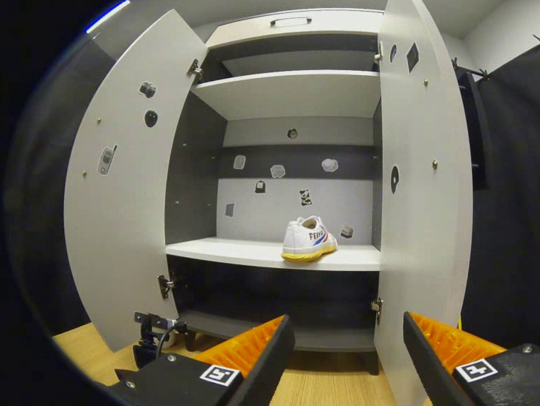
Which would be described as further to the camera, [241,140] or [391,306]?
[241,140]

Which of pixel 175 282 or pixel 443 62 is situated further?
pixel 175 282

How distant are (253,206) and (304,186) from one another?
6.99 inches

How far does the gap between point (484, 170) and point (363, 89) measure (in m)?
0.736

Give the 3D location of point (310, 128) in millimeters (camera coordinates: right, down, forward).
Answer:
(118, -270, 698)

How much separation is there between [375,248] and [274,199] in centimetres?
34.6

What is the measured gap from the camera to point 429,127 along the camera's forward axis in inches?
6.59

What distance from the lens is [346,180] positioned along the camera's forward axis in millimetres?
661

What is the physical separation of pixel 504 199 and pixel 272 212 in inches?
38.49

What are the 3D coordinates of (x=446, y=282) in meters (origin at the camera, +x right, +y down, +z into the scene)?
(0.128, 0.070, 0.125)

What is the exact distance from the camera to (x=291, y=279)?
2.203 feet

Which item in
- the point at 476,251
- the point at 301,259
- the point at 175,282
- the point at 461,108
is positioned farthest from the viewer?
the point at 476,251

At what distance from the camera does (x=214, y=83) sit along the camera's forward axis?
522 mm

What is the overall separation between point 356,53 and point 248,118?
16.64 inches

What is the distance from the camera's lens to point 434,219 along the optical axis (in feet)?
0.519

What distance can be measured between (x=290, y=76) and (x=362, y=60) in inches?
10.74

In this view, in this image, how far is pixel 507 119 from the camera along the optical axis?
545 mm

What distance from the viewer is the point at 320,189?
680mm

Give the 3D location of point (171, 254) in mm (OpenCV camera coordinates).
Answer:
(-242, 129, 495)

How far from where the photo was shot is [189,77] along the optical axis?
0.497 meters

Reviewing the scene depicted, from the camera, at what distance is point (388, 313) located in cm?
28.1

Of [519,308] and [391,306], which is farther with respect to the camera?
[519,308]

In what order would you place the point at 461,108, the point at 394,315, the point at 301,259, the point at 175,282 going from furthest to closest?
the point at 175,282 → the point at 301,259 → the point at 394,315 → the point at 461,108
